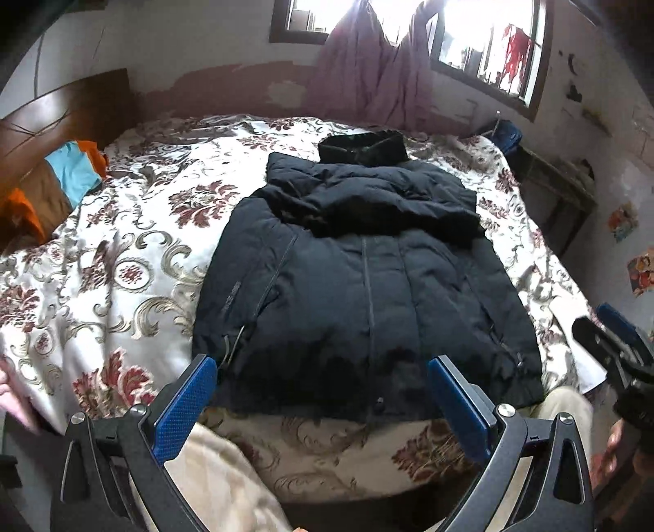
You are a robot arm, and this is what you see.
What is the distance between the camera and the spot at pixel (199, 104)? Measure in cm. Use a full sentence.
Answer:
From the lens, the spot at pixel (199, 104) is about 101.8 cm away.
distance from camera to the spot at pixel (185, 107)? Measure in cm. Use a full sentence.
Answer:
Along the camera's viewing axis, the spot at pixel (185, 107) is 100.8 cm out.
How far does the camera sit from the spot at pixel (283, 370)? Measure in cm. Use a full sentence.
Answer:
The estimated depth of the spot at pixel (283, 370) from the camera is 24.5 cm.
Give me the depth of the spot at pixel (301, 181). Measure in cm. Use a full sentence.
Answer:
Along the camera's viewing axis, the spot at pixel (301, 181) is 47.2 cm out.
Say which is nearer to the lens: the spot at pixel (283, 465) or the spot at pixel (497, 104). Use a full sentence.
Answer:
Depth-wise, of the spot at pixel (283, 465) and the spot at pixel (497, 104), the nearer is the spot at pixel (283, 465).
Does the gap between the lens and the spot at pixel (326, 365) exceed 40 cm?
Answer:
no
Using depth, how far is the spot at pixel (326, 365) from the spot at pixel (301, 181)? Measure in cm. Use a full sentence.
Answer:
As the crow flies, the spot at pixel (326, 365) to the spot at pixel (301, 181) is 36.5 cm.
What's the 3D distance the spot at pixel (185, 107) to the spot at pixel (283, 370)? Measure in cm. Use a full sentence.
Answer:
The real-world distance between the spot at pixel (185, 107) and the spot at pixel (283, 370) is approximately 152.4 cm.
